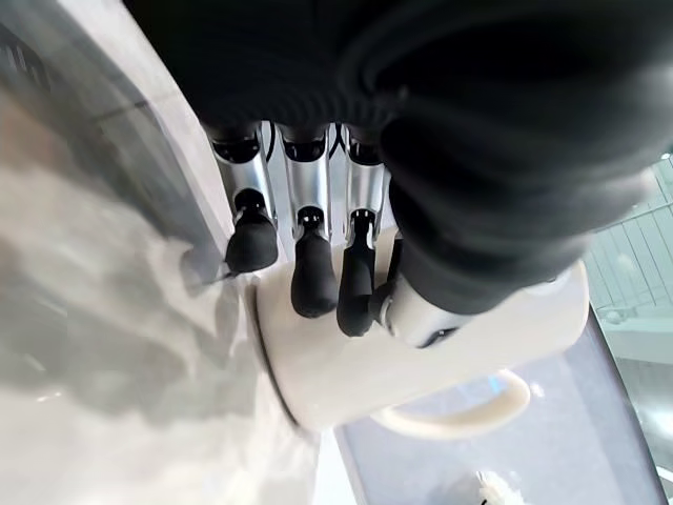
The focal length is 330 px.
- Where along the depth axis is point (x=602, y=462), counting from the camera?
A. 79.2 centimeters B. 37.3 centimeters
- B
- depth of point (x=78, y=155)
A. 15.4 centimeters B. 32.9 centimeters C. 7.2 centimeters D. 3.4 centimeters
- C
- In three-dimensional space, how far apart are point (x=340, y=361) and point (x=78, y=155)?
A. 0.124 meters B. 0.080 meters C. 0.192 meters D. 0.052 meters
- A
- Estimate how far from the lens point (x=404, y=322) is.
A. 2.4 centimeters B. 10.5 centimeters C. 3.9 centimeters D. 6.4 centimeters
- B
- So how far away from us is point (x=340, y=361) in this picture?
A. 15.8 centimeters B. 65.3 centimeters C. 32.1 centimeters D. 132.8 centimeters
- A
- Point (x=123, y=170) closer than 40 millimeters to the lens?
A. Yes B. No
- B
